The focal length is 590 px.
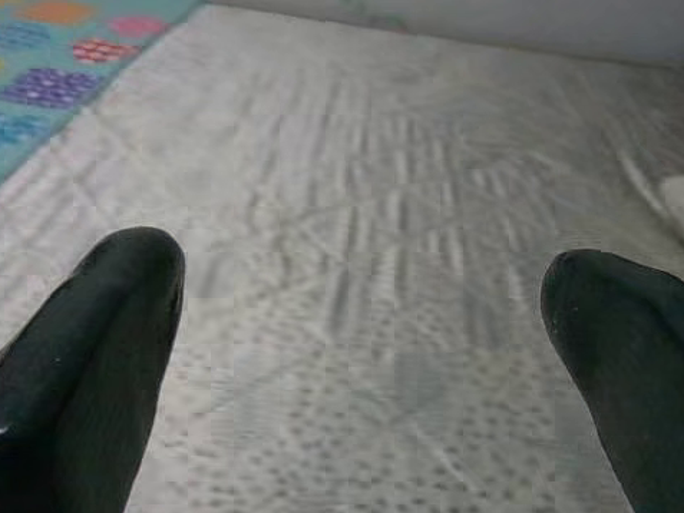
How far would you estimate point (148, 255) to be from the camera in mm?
87

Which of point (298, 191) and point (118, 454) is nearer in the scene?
point (118, 454)

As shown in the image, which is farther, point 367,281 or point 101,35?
point 101,35

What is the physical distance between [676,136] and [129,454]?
1211 mm

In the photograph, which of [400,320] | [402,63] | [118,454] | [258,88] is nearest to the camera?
[118,454]

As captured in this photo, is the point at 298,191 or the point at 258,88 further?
the point at 258,88

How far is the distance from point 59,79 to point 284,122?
39.4cm

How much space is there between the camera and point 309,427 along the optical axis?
0.50 meters

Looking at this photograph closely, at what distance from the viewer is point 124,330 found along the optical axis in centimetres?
7.4

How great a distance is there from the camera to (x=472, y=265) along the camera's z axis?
70.5 centimetres

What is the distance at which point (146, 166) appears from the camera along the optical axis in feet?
2.58

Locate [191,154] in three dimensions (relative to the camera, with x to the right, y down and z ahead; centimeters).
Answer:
(-21.5, -14.7, 82.3)

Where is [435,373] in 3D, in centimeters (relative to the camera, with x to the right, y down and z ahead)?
(9.0, 11.3, 56.8)

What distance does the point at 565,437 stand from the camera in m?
0.53

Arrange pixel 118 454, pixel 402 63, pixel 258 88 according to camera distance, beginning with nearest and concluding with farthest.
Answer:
1. pixel 118 454
2. pixel 258 88
3. pixel 402 63

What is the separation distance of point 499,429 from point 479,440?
0.03m

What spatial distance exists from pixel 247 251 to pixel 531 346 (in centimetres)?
32.8

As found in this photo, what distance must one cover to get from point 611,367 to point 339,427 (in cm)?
44.6

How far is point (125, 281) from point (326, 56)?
1177 millimetres

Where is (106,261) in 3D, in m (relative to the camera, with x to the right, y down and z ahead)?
(-0.033, 0.001, 0.082)

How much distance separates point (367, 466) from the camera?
1.584ft

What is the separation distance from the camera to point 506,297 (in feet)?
2.19

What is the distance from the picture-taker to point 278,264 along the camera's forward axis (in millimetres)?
663
